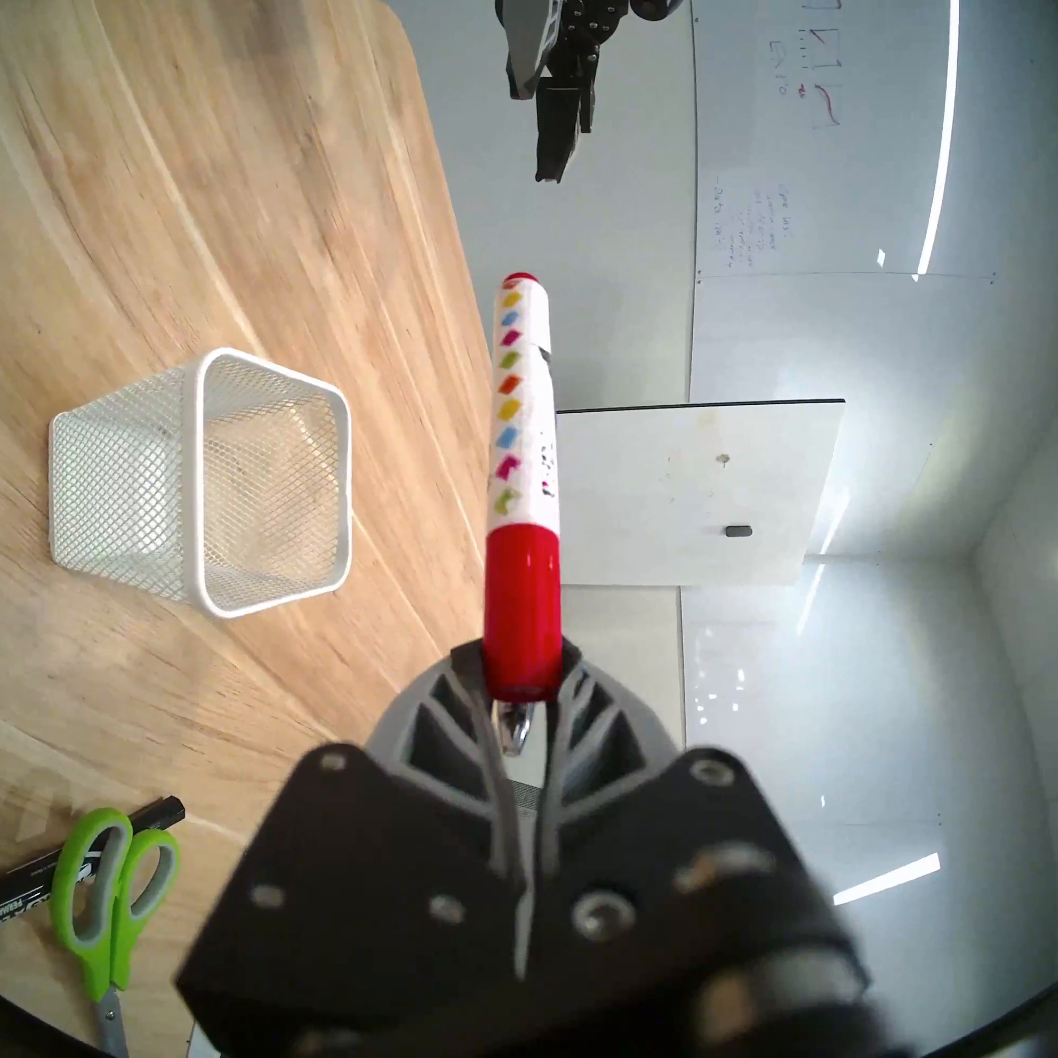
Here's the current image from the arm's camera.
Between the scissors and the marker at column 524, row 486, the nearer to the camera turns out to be the marker.
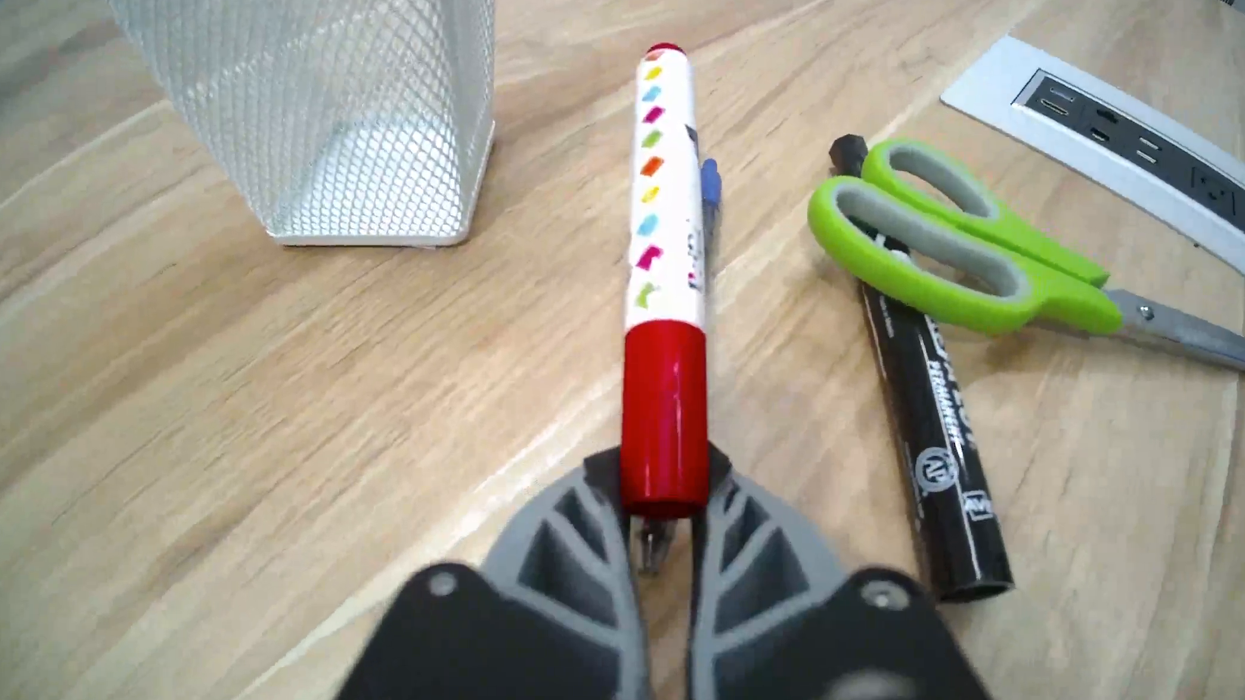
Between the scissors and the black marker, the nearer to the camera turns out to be the black marker.
